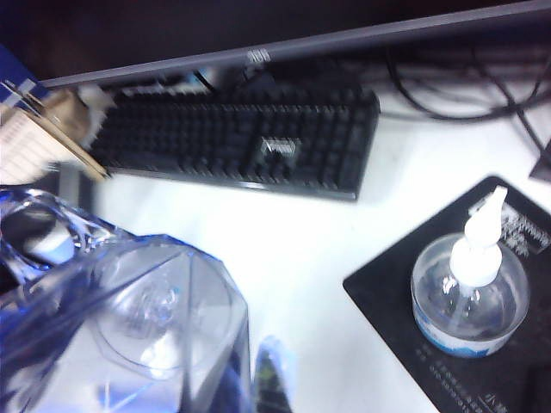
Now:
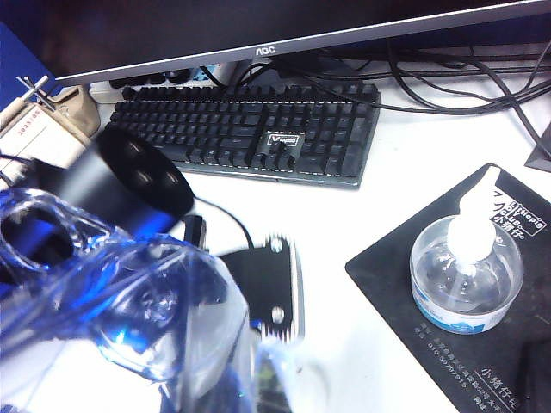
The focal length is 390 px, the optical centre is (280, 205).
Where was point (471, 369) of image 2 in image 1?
[474, 395]
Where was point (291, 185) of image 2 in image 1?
[287, 197]
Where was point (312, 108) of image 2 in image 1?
[309, 116]
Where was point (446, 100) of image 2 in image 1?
[447, 107]
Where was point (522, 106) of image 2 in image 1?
[527, 114]
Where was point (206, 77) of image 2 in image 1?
[198, 81]
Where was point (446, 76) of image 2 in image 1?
[447, 81]
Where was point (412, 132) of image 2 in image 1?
[412, 141]
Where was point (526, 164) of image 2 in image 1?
[531, 175]
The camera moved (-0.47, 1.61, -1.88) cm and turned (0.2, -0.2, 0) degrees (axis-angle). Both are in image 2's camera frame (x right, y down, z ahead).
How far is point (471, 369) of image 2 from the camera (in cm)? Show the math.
Same point in image 1: (474, 395)
Lens distortion: small
With the camera's turn undone = (474, 395) rotated by (-0.2, 0.2, 0) degrees = (476, 397)
Shift in y = 397 - 369 = 28 px
Pixels from centre = 397 - 205 = 192 px
Depth = (focal length × move down - pixels from centre × move ahead) / shift = (390 × 1.61 - 192 × (-1.88)) / 28 = (627.9 - (-360.96)) / 28 = 988.86 / 28 = 35.3 cm
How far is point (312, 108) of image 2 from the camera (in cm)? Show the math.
Same point in image 1: (309, 116)
Lens distortion: small
With the camera's turn undone = (309, 116) rotated by (-0.2, 0.2, 0) degrees = (310, 117)
Shift in y = 117 - 108 = 9 px, too small to triangulate
Depth by eye ≈ 50.9 cm
